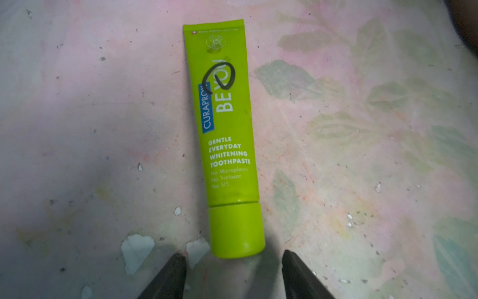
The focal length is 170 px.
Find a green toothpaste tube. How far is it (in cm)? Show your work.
Location: (224, 134)
Opposite edges: (213, 23), (236, 258)
Apparent size = sqrt((236 - 213)^2 + (258 - 23)^2) = 236 px
Actual size ≈ 13.2 cm
Distance = focal length * actual size / apparent size = 170 * 13.2 / 236 = 9.5 cm
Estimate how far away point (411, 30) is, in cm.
14.2
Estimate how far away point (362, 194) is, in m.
0.113
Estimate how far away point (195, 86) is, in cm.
10.3
